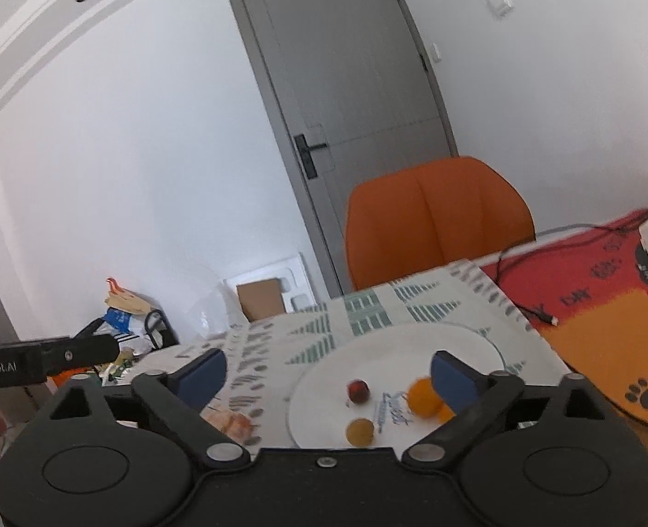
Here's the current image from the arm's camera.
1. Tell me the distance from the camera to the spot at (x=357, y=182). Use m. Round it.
1.7 meters
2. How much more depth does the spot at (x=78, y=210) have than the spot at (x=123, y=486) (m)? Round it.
1.7 meters
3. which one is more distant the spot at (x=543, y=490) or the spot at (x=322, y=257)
The spot at (x=322, y=257)
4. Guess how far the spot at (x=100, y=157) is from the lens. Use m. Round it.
1.7 meters
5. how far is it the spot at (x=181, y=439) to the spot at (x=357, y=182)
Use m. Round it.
1.7 meters
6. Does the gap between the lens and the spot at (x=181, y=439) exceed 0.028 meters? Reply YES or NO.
YES
